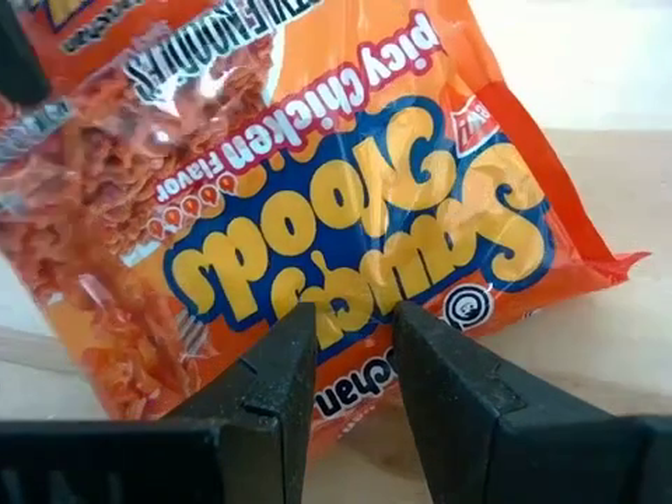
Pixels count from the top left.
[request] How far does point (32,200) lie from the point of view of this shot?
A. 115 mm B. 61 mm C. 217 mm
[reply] A
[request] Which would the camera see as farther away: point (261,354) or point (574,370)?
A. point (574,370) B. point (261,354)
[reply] A
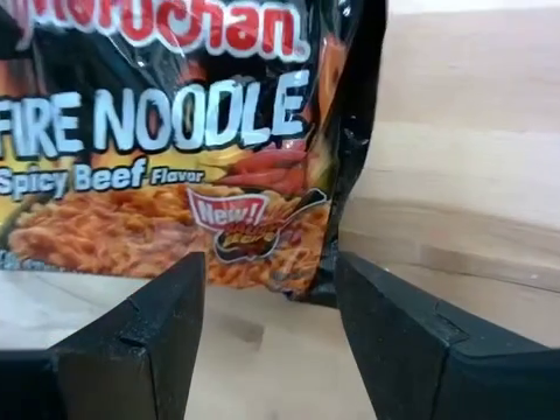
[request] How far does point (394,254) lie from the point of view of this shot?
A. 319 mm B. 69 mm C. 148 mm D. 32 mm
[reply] C
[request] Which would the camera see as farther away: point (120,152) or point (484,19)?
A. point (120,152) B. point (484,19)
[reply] B
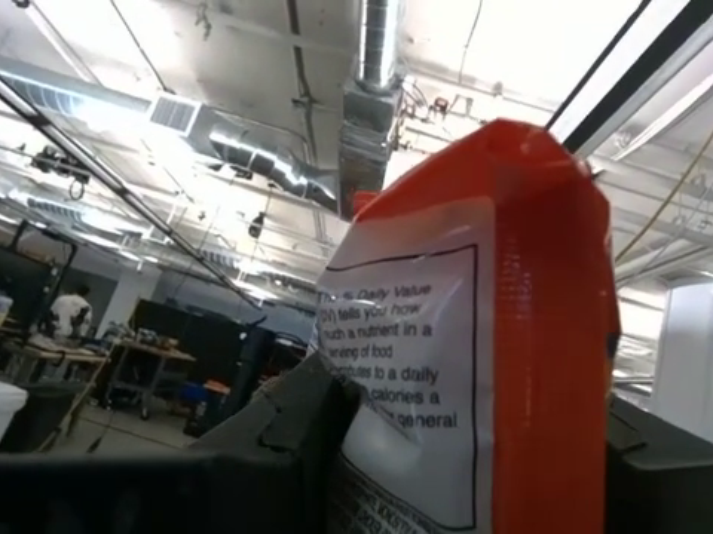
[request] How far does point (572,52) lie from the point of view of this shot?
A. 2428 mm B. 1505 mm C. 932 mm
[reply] A
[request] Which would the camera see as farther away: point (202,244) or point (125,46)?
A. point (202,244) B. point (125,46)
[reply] A
